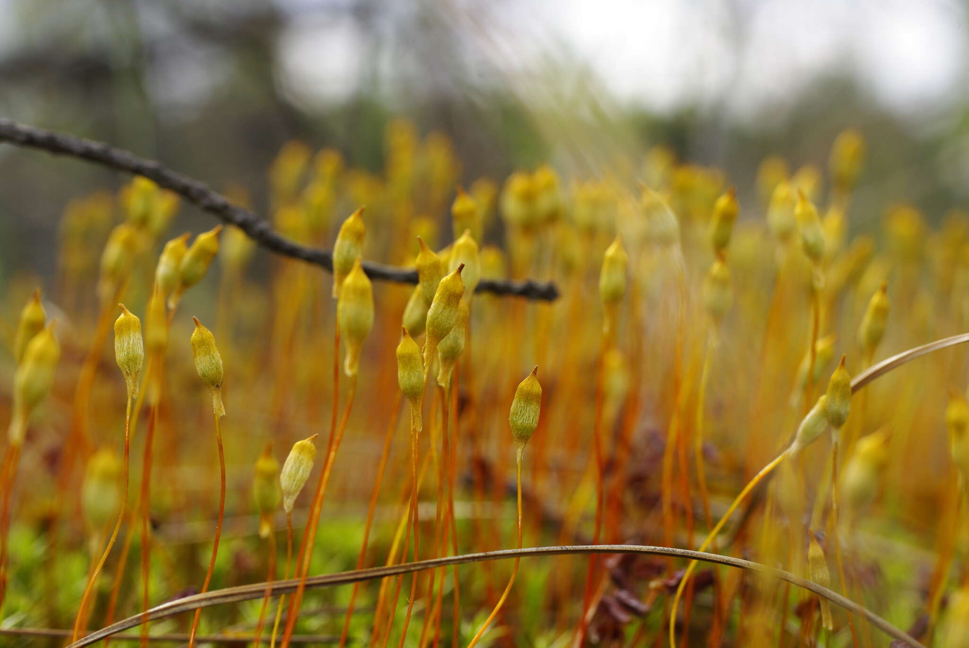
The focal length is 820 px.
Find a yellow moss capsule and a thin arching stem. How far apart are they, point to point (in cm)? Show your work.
Yellow moss capsule: pixel (33, 380), depth ≈ 4.5 cm
Thin arching stem: pixel (116, 524), depth ≈ 4.9 cm
Offset in the image plane ≈ 0.9 cm
Depth offset = 4.9 - 4.5 = 0.4 cm
Straight-line distance = sqrt(offset in the image plane^2 + depth offset^2) = sqrt(0.9^2 + 0.4^2) = 1.0 cm
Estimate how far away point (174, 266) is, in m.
0.06
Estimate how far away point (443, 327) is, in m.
0.05
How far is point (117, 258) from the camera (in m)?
0.07
